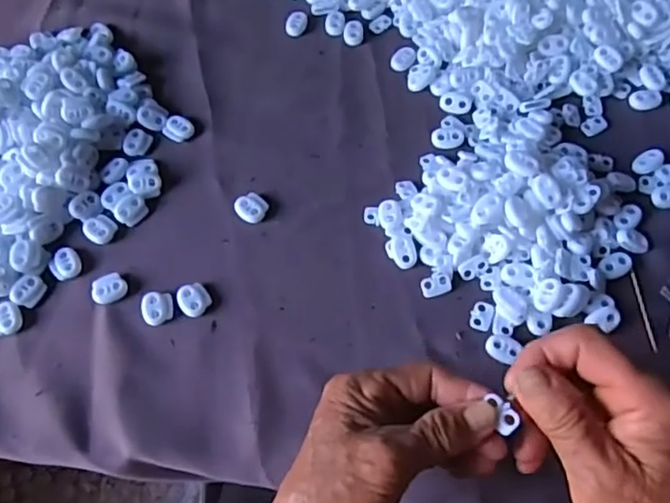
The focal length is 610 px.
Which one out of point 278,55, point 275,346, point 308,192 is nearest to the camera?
point 275,346

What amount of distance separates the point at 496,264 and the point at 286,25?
25.2 cm

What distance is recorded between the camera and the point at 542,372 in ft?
0.885

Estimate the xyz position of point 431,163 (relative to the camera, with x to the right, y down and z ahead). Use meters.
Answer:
(0.067, -0.062, 0.435)

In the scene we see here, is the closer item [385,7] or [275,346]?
[275,346]

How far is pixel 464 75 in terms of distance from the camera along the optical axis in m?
0.457

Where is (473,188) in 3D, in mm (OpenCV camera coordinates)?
(89, -41, 401)

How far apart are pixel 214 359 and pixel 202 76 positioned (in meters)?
0.223

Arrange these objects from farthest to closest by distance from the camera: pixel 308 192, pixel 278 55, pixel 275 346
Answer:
pixel 278 55, pixel 308 192, pixel 275 346

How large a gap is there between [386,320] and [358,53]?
219 mm

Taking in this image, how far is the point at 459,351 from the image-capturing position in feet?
1.232

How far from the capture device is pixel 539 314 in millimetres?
381

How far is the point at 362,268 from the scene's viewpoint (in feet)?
1.324

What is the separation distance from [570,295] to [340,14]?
28.2 centimetres

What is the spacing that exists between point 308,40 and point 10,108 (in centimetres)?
22.7

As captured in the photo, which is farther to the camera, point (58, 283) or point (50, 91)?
point (50, 91)

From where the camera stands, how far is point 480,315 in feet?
1.267

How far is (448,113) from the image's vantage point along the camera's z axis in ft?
1.488

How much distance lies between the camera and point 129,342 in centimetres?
38.0

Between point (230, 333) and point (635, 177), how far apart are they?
0.962 ft

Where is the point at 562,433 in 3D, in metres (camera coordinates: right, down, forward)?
(0.096, 0.077, 0.261)

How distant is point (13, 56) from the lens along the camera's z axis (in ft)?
1.509

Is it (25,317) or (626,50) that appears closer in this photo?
(25,317)
